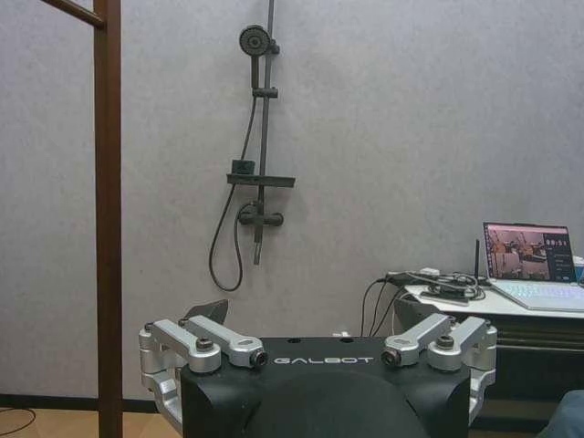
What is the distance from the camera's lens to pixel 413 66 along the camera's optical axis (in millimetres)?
1531

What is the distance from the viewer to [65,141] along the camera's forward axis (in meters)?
1.554

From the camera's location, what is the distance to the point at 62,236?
5.224 feet

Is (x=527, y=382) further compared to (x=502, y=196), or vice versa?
(x=502, y=196)

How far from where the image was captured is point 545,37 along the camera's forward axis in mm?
1522

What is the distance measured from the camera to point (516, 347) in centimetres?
111.9

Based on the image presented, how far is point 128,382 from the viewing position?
5.281 feet

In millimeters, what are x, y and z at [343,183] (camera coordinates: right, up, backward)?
(219, 175, -1577)

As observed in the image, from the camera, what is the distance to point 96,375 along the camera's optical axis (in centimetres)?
162.4

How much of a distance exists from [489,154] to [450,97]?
1.004 ft

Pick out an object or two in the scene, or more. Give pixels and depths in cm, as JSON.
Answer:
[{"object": "dark reddish-brown rack post", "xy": [108, 220], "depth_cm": 76.9}]

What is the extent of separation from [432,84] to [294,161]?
0.684 metres

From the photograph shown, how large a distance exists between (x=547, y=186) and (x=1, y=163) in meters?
2.414

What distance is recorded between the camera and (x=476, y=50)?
152.6cm

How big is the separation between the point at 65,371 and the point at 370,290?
1.455 metres

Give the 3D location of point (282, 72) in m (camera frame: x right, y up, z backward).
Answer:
(-0.048, 0.647, -1.533)
